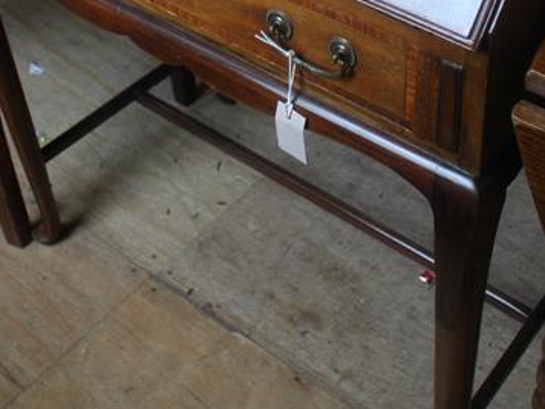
how far away is the turned wooden leg at (458, 333) from the camera in this shot
A) 50 feet B) 12 feet C) 6 feet D) 25 feet
C)
